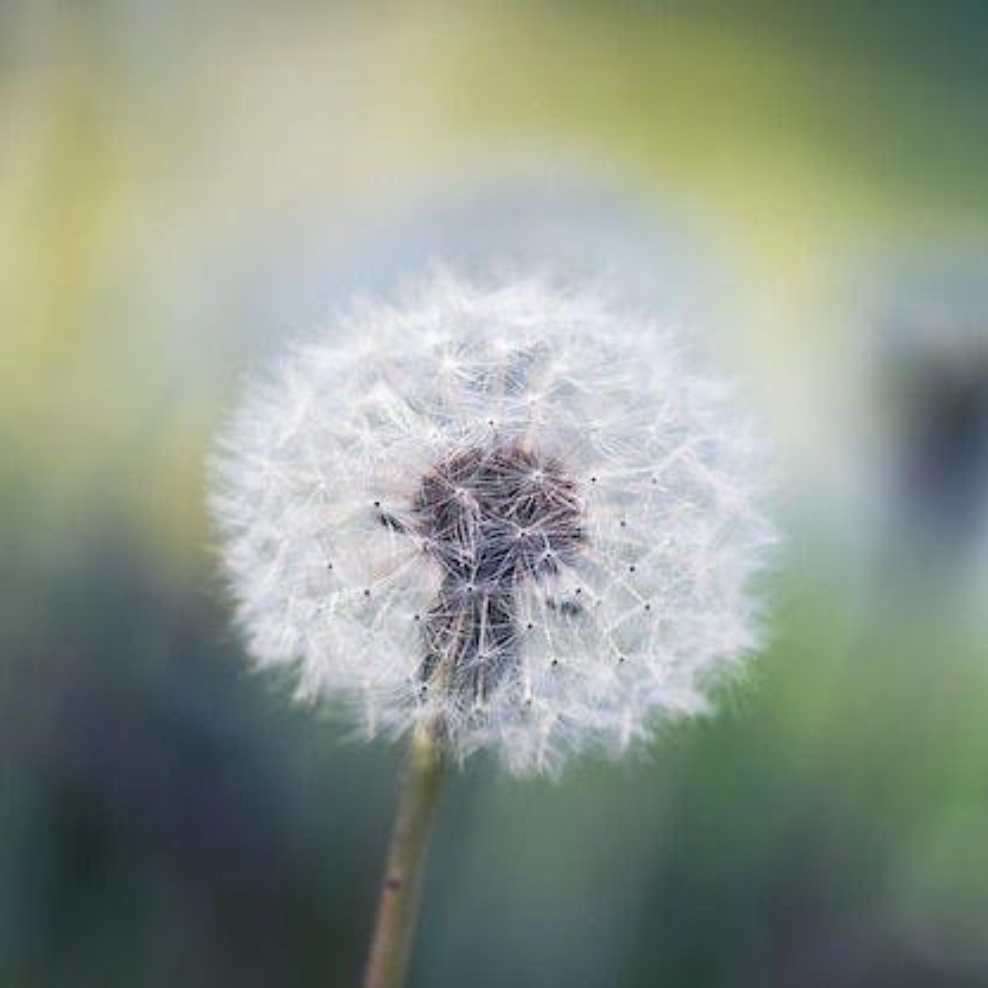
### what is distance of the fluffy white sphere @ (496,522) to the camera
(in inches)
About 5.7in.

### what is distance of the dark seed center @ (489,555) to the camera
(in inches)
About 5.8in.

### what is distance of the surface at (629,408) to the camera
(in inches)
About 6.3in.

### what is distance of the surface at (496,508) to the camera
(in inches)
About 5.8in.

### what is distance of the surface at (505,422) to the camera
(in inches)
About 5.9in.

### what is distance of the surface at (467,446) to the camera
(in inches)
About 5.9in.

